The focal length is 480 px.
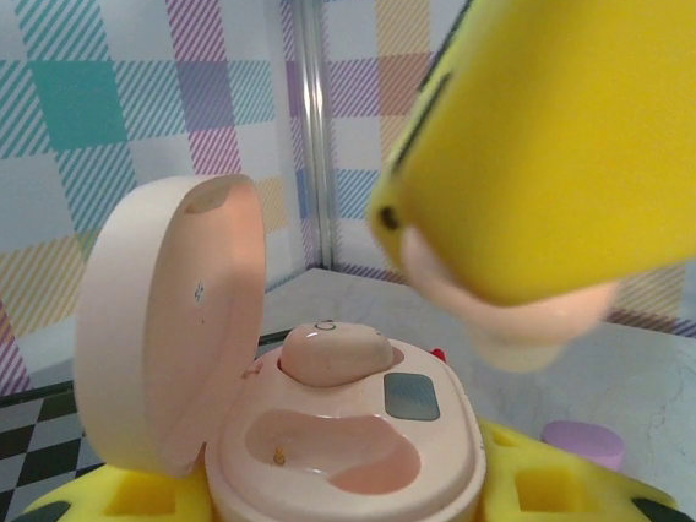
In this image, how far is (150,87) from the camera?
1.900 ft

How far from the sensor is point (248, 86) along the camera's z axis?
0.713 m

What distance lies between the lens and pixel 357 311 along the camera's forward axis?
67.8 centimetres

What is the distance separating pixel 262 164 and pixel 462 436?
734 mm

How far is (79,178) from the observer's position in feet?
1.713

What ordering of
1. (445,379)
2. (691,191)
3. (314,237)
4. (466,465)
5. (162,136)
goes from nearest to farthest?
1. (691,191)
2. (466,465)
3. (445,379)
4. (162,136)
5. (314,237)

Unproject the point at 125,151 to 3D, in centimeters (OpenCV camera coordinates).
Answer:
(-26.1, -12.9, 56.3)

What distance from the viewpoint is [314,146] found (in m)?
0.835

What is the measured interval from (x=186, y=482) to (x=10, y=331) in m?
0.527

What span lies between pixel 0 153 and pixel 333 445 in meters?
0.527

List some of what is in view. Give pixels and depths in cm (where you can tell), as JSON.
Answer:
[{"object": "open pink case", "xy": [352, 477], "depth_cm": 6.1}, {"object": "lid", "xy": [169, 322]}, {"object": "purple case", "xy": [582, 441], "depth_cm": 37.3}]

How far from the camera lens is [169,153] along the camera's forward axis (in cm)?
61.6

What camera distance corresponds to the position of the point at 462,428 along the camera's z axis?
0.069 metres

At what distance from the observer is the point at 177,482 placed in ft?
0.211

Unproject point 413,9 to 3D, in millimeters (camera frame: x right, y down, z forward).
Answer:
(95, -363, 697)

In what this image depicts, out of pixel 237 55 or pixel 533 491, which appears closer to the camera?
pixel 533 491

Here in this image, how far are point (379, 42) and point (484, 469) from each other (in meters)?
0.768

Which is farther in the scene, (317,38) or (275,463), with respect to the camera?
(317,38)
